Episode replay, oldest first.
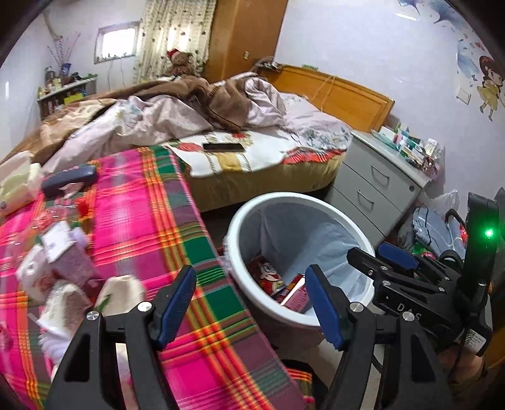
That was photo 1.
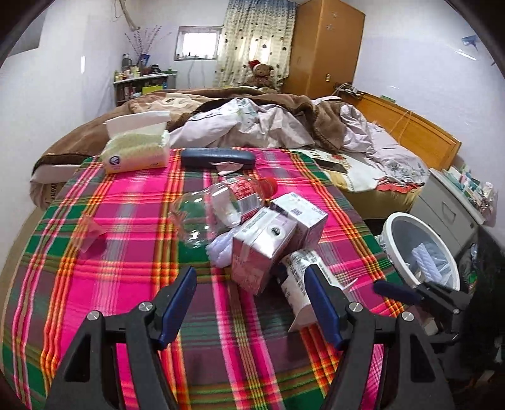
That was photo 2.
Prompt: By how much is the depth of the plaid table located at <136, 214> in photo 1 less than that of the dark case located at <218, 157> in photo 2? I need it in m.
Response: 0.092 meters

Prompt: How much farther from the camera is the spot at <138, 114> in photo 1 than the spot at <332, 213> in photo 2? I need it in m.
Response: 0.253 meters

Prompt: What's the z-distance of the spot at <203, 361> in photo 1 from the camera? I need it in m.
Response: 0.144 meters

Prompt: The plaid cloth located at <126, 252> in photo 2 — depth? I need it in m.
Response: 0.195 meters

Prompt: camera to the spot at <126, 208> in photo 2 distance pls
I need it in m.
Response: 0.248 meters

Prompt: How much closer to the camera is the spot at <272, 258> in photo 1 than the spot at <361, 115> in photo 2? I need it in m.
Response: 0.534 meters

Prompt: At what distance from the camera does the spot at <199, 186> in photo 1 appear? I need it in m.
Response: 0.594 meters

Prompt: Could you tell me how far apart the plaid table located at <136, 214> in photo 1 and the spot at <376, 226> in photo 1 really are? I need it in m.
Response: 0.863 meters

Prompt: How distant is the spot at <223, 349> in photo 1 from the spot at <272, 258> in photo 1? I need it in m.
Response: 0.264 meters

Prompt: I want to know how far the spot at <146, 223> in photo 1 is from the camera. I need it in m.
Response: 0.249 meters

